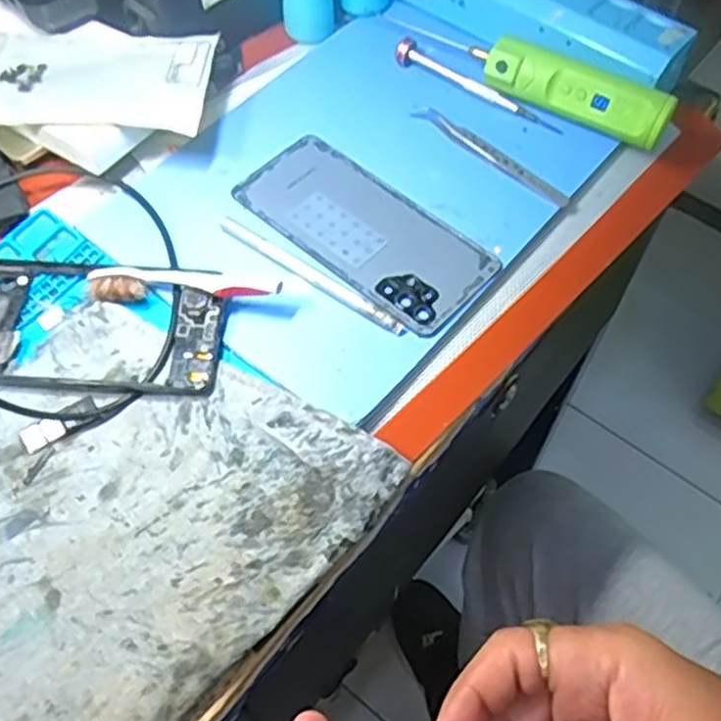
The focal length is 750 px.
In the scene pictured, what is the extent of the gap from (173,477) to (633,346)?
1248 mm

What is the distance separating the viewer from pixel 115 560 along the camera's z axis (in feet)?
1.116

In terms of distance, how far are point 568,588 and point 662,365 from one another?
3.237ft

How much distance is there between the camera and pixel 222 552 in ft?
1.118

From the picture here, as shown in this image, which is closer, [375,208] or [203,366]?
[203,366]

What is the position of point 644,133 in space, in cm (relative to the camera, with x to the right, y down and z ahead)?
(17.5, -14.0, 46.3)

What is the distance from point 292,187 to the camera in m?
0.460

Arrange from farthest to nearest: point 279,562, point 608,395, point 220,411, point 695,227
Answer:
1. point 695,227
2. point 608,395
3. point 220,411
4. point 279,562

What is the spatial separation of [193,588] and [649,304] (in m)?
1.329

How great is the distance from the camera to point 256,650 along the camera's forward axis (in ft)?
1.075

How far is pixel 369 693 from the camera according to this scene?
41.59 inches

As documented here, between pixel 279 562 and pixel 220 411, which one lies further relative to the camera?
pixel 220 411

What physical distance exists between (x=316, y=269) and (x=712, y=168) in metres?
1.362

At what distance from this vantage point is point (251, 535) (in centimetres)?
34.5

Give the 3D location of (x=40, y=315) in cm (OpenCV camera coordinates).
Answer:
(-17.0, -2.3, 40.3)

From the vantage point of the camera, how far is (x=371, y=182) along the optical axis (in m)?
0.463

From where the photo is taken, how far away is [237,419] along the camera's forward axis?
375 mm

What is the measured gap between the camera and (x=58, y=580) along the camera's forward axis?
0.335 metres

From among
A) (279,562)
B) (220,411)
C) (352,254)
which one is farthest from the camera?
(352,254)

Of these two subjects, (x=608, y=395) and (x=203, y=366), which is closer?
(x=203, y=366)

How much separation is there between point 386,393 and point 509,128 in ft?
0.695

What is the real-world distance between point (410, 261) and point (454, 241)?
0.100 ft

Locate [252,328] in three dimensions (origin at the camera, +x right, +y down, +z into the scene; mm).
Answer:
(-58, -17, 403)
